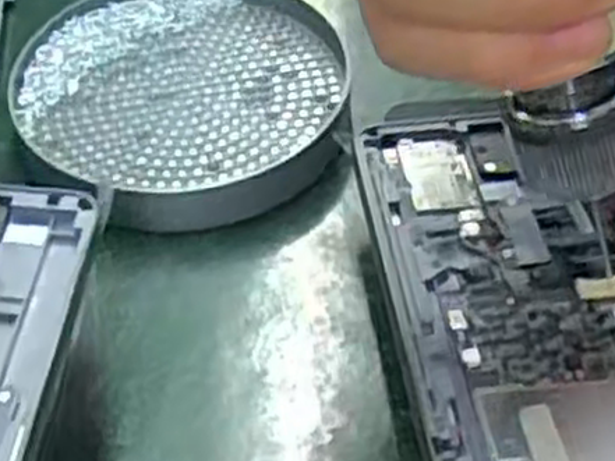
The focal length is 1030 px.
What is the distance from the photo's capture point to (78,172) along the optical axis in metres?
0.329

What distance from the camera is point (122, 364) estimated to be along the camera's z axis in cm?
28.9

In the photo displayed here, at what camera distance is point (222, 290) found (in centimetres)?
30.8

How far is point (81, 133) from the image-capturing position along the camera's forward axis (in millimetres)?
340

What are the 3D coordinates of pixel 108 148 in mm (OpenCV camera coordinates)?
(-66, -27, 336)

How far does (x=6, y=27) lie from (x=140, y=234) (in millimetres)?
120

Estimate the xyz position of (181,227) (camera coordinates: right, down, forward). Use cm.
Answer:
(-3.9, -0.1, 31.8)

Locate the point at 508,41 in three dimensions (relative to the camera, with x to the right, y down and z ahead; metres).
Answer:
(0.036, -0.035, 0.191)

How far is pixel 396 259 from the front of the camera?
28.2 cm

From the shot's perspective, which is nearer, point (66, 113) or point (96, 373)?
point (96, 373)

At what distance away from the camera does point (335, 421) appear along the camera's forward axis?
27.8cm

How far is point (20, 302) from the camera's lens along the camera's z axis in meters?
0.238

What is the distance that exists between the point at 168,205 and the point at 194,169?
2.3 centimetres

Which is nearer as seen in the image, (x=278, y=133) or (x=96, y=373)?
(x=96, y=373)

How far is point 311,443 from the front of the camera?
274mm

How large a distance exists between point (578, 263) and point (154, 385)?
11.6 centimetres

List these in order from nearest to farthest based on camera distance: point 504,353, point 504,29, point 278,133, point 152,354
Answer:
point 504,29, point 504,353, point 152,354, point 278,133

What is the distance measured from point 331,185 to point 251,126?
35mm

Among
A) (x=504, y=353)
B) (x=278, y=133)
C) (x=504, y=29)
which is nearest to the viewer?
(x=504, y=29)

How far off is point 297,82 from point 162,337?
0.356 ft

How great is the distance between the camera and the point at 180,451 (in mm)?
272

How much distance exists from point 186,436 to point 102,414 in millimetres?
24

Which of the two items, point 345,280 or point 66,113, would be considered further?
point 66,113
